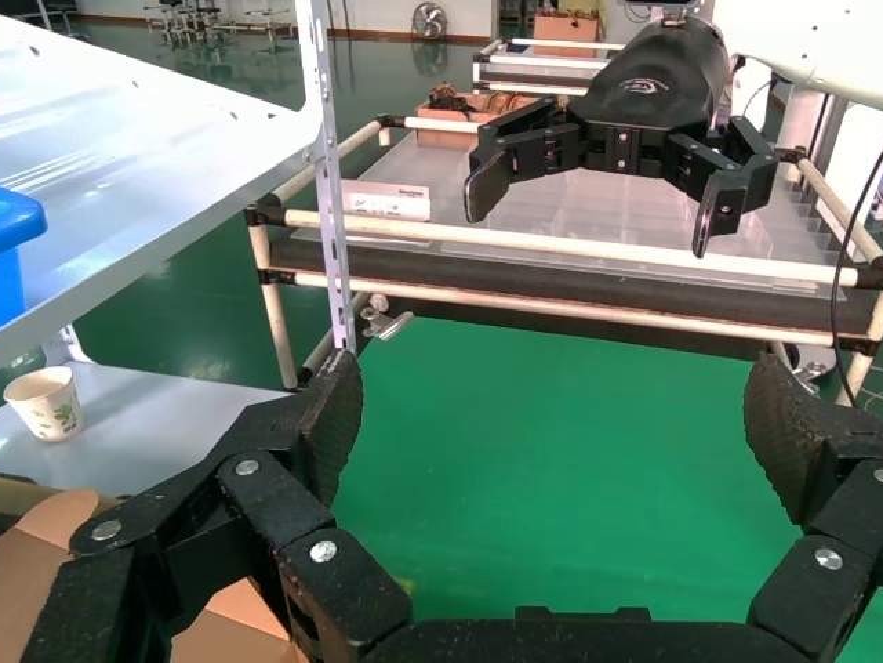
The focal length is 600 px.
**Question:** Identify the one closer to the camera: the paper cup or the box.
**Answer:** the box

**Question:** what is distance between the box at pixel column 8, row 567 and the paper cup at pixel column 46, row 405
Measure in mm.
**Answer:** ~430 millimetres

